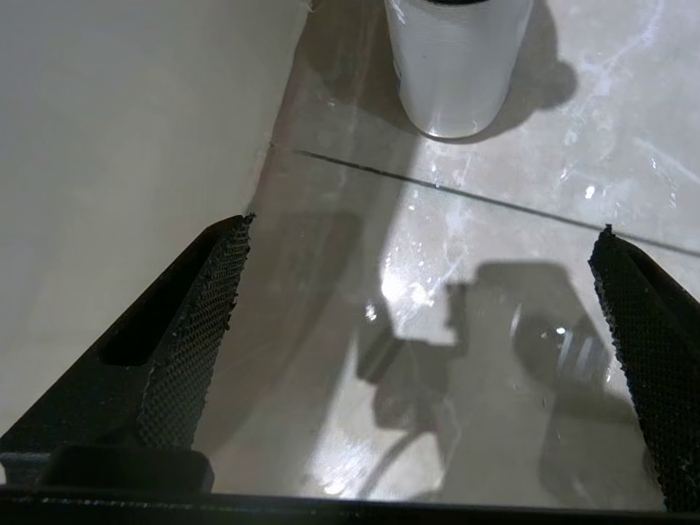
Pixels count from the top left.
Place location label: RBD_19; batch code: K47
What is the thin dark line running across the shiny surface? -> A seam between tiles
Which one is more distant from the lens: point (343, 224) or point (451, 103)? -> point (343, 224)
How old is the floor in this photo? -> The photo can't show how old the floor is.
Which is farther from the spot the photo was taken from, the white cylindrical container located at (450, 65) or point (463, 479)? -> point (463, 479)
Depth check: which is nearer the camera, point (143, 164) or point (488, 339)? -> point (143, 164)
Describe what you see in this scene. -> Two black gripper fingers with textured inner faces reach in from the left and right over a shiny, light-coloured tiled surface. A pale object stands near the top edge, and a plain pale surface rises on the left. Dark shadows and bright reflections fall across the tiles.
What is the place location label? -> The place location label is RBD_19.
